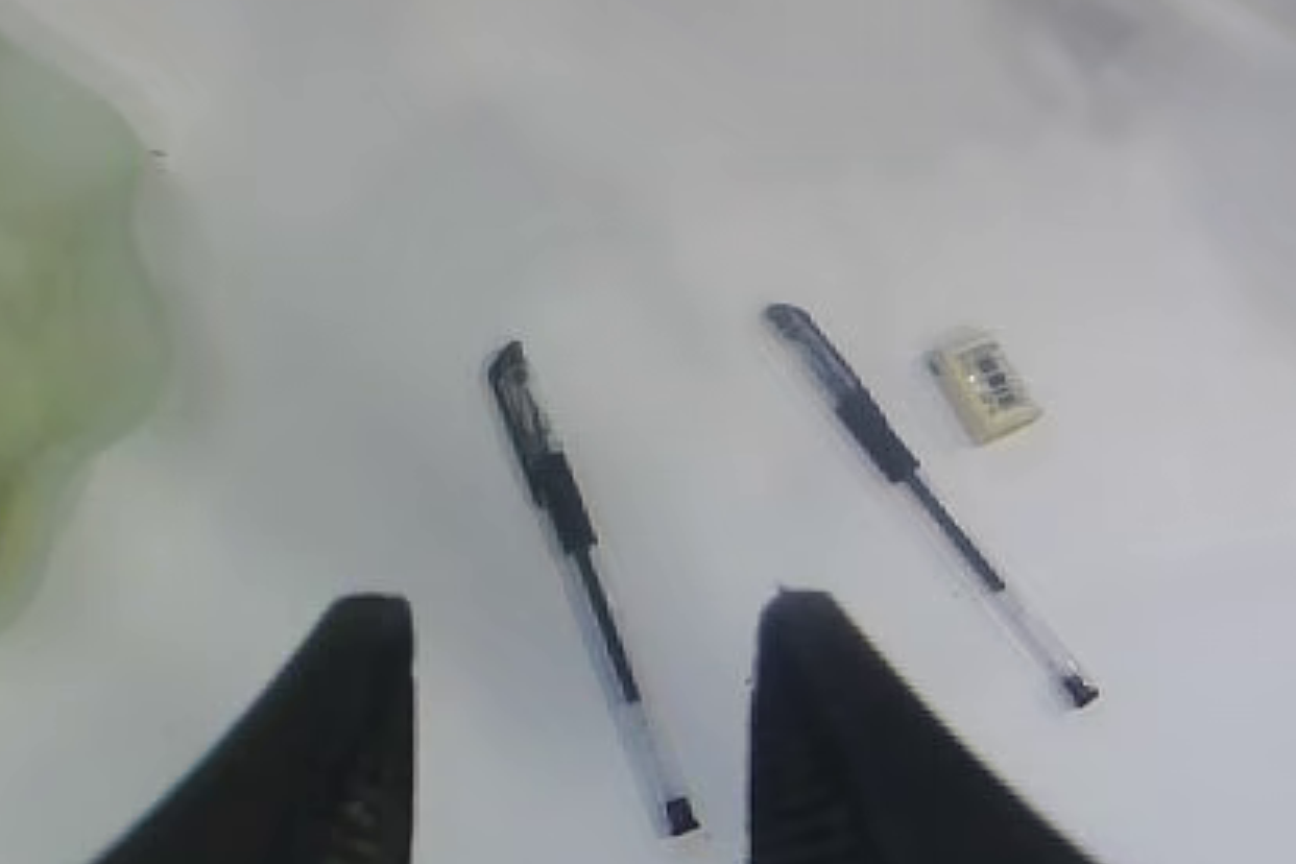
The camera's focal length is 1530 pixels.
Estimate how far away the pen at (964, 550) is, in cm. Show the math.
Real size ≈ 15.1 cm
Edge pixels: (776, 305), (1085, 707)
Apparent size = √((1085 − 776)² + (707 − 305)²) = 507 px
Distance = focal length × real size / apparent size = 1530 × 15.1 / 507 = 45.6 cm
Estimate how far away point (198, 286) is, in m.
0.472
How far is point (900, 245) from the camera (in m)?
0.519
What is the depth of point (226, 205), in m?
0.486
